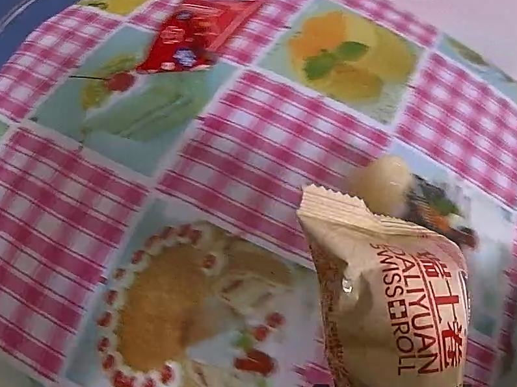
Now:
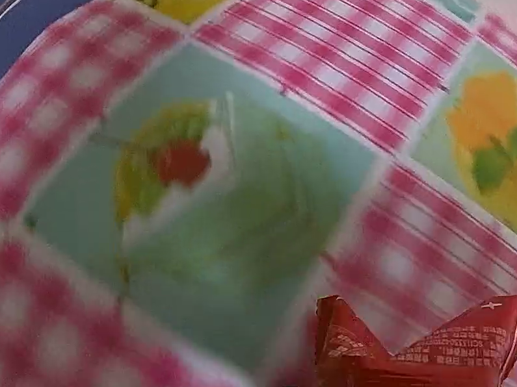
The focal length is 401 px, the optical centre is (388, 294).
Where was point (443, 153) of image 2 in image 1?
[283, 62]
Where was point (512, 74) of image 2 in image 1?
[343, 12]
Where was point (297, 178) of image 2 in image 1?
[184, 82]
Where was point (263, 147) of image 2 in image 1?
[166, 70]
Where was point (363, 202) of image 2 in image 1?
[224, 90]
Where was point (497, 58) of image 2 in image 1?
[332, 3]
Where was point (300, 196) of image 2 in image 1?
[185, 90]
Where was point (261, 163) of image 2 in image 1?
[164, 77]
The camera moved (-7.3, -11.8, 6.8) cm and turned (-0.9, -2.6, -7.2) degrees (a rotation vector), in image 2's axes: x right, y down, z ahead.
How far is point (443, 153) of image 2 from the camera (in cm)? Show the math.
In image 1: (283, 62)
Lens distortion: too large to triangulate
Depth ~ 19.1 cm
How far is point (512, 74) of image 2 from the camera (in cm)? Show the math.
In image 1: (343, 12)
Lens distortion: too large to triangulate
Depth ~ 22.2 cm
